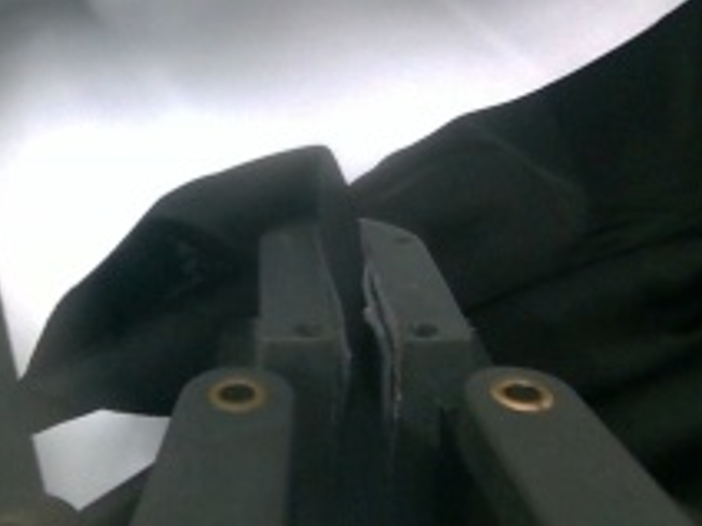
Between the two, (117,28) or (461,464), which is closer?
(461,464)

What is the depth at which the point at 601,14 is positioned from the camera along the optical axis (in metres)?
0.20

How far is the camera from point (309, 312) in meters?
0.08

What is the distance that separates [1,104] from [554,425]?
7.70 inches

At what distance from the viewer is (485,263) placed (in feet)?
0.45

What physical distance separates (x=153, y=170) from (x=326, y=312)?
0.396 ft

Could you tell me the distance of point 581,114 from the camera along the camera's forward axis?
0.535 ft

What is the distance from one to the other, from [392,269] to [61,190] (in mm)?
128

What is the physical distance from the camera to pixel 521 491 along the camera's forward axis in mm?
59

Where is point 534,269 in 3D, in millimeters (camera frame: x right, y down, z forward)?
(33, 1, 135)

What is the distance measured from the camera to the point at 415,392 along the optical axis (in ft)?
0.25

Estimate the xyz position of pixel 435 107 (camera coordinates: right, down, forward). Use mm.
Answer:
(21, -40, 187)

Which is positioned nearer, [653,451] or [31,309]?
[653,451]

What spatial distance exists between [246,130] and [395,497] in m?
0.13

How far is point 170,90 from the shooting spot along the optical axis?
0.658 ft

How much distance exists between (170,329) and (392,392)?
0.189ft

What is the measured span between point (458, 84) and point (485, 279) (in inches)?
2.87

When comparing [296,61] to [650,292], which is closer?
[650,292]

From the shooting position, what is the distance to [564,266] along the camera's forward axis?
135 mm

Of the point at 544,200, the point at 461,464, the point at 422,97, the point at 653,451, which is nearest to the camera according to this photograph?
the point at 461,464

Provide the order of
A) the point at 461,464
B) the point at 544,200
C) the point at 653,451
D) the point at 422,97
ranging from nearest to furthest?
the point at 461,464 → the point at 653,451 → the point at 544,200 → the point at 422,97

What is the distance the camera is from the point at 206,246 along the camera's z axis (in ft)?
0.38

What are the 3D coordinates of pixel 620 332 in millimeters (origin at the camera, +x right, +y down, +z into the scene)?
(44, 11, 124)
